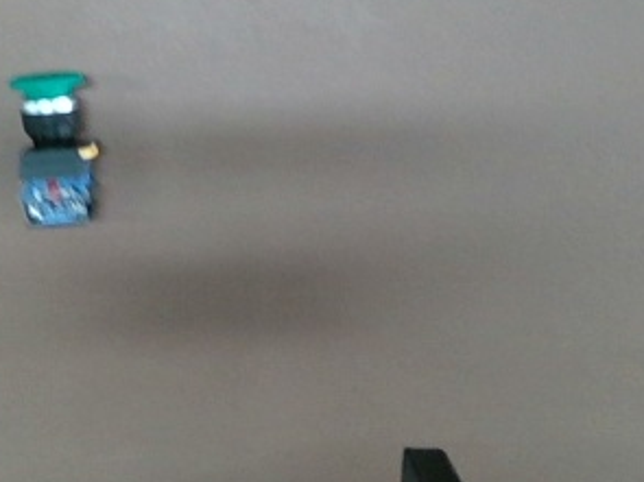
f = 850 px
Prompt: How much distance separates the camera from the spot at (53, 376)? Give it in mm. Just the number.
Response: 473

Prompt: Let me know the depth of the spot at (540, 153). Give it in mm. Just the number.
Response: 468

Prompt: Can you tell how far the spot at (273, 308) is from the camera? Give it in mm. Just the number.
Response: 475

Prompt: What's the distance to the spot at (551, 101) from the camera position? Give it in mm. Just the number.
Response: 462

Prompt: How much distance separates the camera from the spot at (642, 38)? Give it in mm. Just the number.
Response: 458

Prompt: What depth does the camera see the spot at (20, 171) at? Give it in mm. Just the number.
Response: 416

